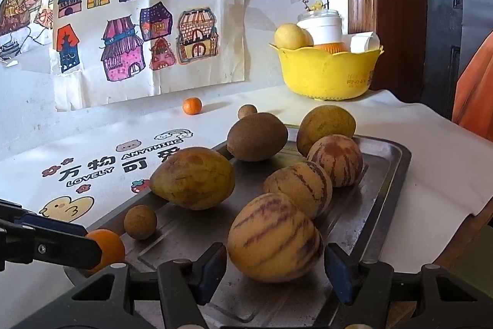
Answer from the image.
Query: Is the gripper opening of 3 in wide enough to fit around the striped melon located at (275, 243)?
A) No B) Yes
Result: B)
Query: which direction does the yellow bowl located at (315, 74) need to be dragged to reach the orange located at (113, 248), right or left?
A) right B) left
Result: B)
Query: Compared with the striped melon, is the brownish round fruit located at (337, 153) closer to the camera or farther from it?
A) closer B) farther
Result: B)
Query: If the orange located at (113, 248) stays put, which way does the brownish round fruit located at (337, 153) go to reach it, right or left?
A) left B) right
Result: A)
Query: quick depth q: does the brownish round fruit located at (337, 153) need to go farther from the cam or closer to the cam to get to the yellow bowl located at (315, 74)?
A) farther B) closer
Result: A)
Query: Up or down in the image: which way must the striped melon move to reach the yellow bowl located at (315, 74)?
A) down B) up
Result: B)
Query: Horizontal direction for moving the striped melon to the orange located at (113, 248)? (left/right)
A) right B) left
Result: B)
